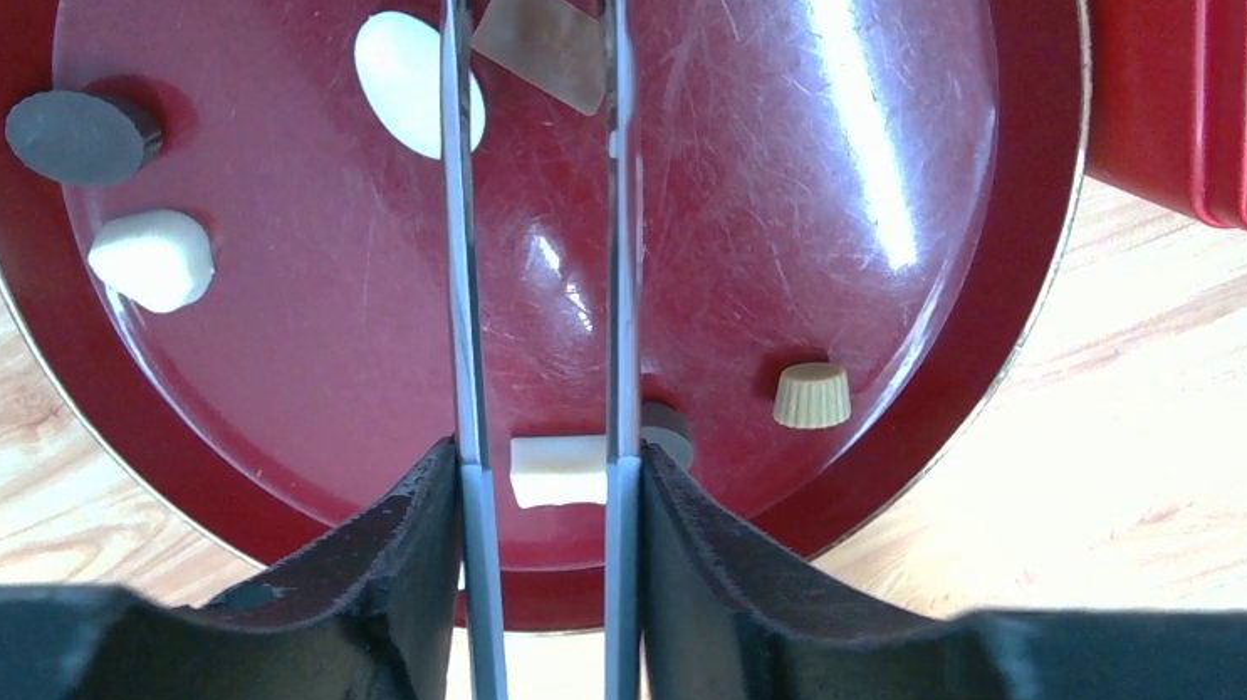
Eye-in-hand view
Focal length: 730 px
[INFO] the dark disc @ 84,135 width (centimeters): 2.5
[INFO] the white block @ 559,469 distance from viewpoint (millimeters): 248
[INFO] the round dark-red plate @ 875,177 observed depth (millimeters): 217
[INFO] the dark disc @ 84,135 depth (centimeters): 19.0
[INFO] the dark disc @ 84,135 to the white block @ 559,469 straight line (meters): 0.169
